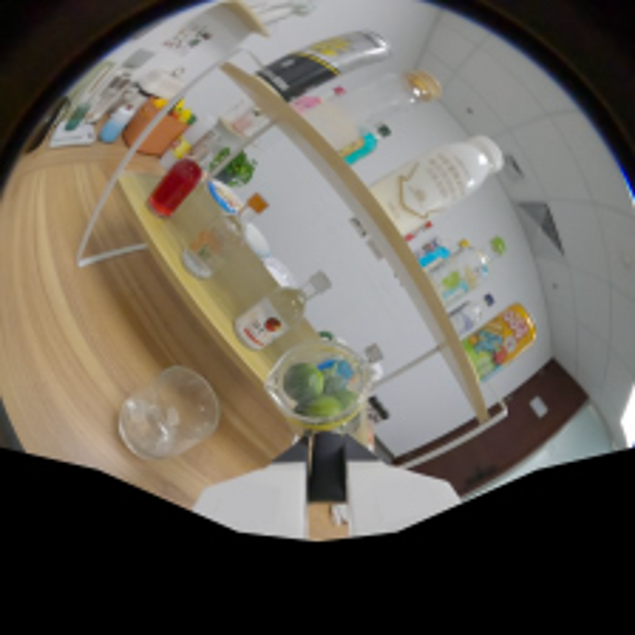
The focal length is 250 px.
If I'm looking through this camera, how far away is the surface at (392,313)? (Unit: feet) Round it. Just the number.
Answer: 7
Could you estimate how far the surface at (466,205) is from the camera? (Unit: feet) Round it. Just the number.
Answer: 5
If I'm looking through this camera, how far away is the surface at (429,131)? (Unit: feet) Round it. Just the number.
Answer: 5
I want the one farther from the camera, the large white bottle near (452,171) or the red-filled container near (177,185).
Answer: red-filled container
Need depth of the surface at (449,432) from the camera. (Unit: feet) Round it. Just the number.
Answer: 8
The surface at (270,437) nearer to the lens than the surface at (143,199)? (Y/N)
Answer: N
